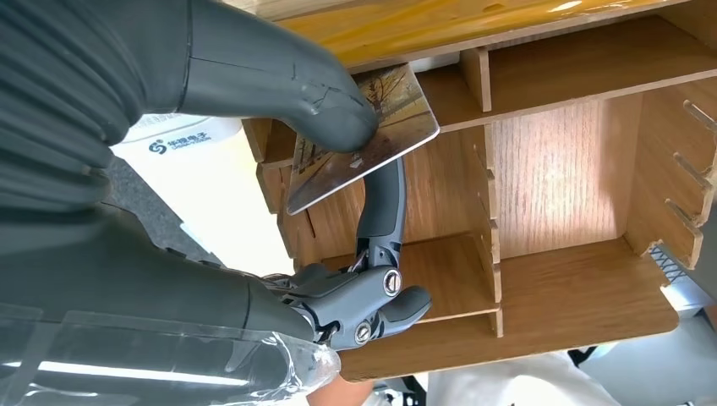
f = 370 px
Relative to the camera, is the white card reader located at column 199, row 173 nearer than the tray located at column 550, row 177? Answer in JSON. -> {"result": false}
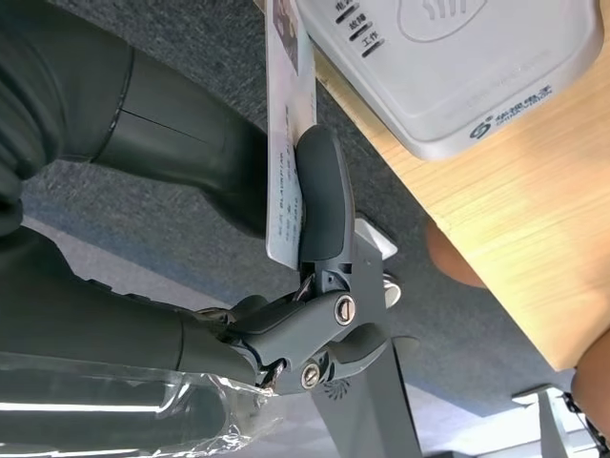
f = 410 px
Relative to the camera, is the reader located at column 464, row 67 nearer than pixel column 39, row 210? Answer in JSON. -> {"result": true}
